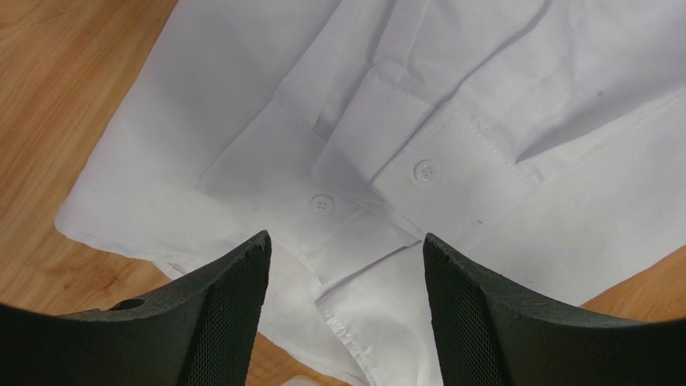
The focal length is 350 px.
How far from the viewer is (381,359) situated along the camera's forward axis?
0.737 ft

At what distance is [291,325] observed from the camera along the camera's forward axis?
0.22 m

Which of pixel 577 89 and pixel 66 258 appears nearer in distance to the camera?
pixel 577 89

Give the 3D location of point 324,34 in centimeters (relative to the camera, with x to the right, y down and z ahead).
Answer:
(-1.0, -6.9, 14.8)

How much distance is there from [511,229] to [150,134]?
0.20 meters

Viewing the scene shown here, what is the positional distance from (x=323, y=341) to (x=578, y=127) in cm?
19.3

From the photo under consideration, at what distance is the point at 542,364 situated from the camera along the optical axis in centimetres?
5.7

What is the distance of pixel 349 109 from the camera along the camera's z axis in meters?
0.16

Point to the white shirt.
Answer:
(450, 161)

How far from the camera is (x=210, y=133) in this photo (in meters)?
0.17

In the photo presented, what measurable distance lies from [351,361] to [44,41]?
0.801ft

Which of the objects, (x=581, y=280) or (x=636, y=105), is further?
(x=581, y=280)

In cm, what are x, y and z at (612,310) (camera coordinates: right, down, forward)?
(17.7, 7.6, 23.0)

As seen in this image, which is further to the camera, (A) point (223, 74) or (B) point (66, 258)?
(B) point (66, 258)

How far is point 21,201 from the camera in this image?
0.620 feet

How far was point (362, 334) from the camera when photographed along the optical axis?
0.722ft

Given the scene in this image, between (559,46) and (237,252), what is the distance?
16.1cm

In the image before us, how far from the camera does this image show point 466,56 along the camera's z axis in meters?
0.15
